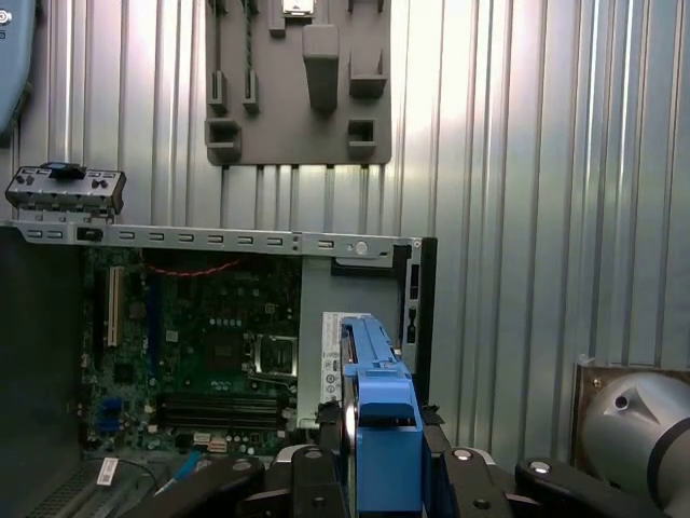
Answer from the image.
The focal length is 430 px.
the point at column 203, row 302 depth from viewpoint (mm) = 475
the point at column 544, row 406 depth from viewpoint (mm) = 501
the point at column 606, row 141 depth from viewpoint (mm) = 494
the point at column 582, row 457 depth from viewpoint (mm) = 495
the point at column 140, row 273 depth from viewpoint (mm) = 466
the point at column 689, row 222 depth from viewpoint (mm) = 499
